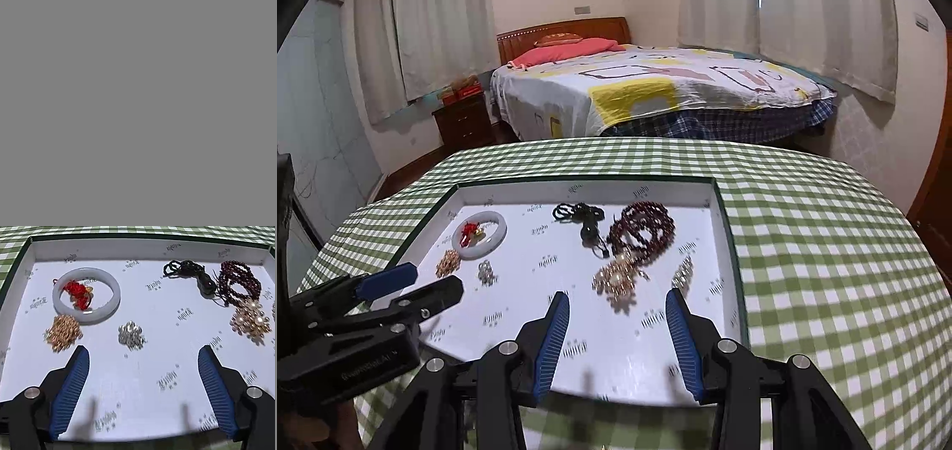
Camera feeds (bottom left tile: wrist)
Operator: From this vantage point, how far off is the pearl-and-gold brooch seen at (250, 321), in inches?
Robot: 7.9 in.
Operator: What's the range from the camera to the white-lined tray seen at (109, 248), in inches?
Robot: 9.5 in.
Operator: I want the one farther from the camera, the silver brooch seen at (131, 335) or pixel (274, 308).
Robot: Pixel (274, 308).
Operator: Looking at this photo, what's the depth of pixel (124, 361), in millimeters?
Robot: 184 mm.
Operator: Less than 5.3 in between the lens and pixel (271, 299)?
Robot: No.
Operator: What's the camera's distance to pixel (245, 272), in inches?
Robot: 9.7 in.
